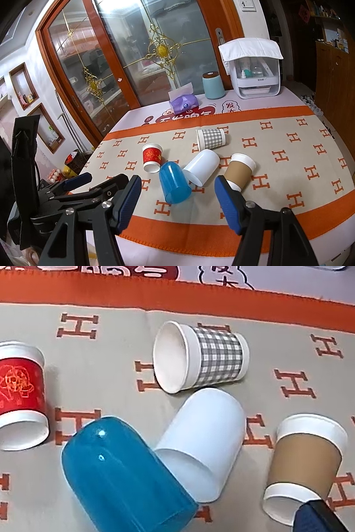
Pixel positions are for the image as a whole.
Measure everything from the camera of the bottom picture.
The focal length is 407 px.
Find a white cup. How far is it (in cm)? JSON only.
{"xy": [205, 444], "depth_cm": 32.4}
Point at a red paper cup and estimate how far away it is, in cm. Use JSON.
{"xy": [11, 395], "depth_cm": 33.3}
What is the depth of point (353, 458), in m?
0.400
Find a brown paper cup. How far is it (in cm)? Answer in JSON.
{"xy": [305, 465], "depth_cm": 31.8}
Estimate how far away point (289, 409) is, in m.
0.438
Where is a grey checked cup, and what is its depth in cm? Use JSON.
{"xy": [210, 355], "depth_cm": 39.8}
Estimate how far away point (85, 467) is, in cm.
30.5
